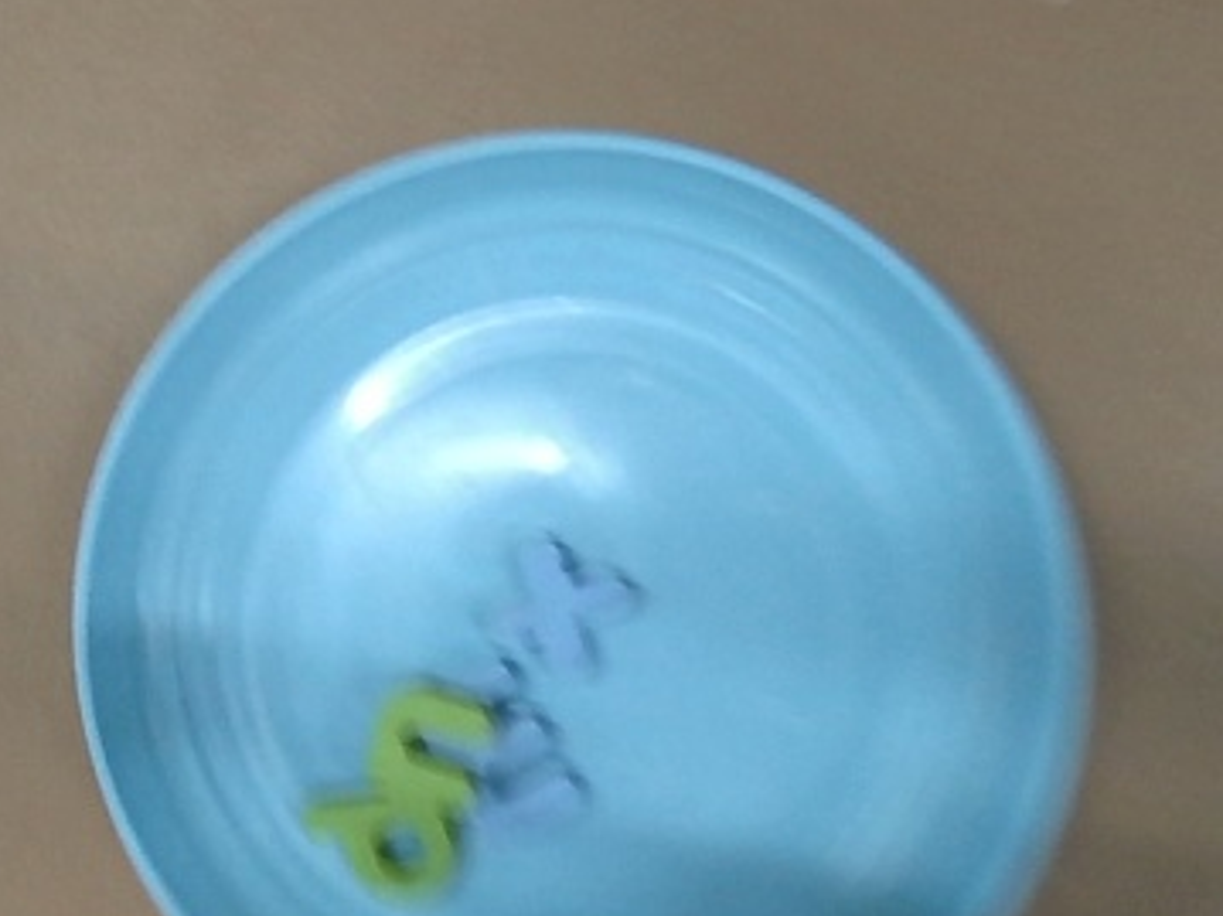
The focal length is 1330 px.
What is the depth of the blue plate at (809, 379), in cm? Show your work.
Physical size ≈ 20.0 cm
Edges: (141, 878), (1017, 392)
Size in the image = √((1017 - 141)² + (878 - 392)²) = 1002 px
Depth = focal length · physical size / size in the image = 1330 · 20.0 / 1002 = 26.5 cm
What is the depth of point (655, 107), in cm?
27.5
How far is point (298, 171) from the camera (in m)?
0.289
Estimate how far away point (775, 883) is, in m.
0.275
